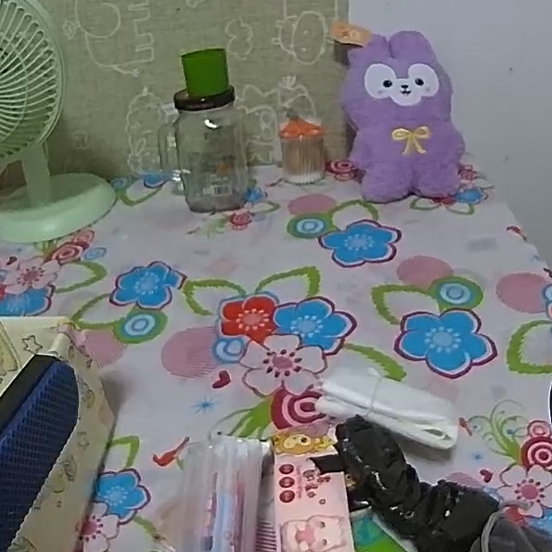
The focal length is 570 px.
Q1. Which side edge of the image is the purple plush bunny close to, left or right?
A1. Right.

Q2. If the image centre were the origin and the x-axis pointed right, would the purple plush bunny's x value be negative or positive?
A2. Positive.

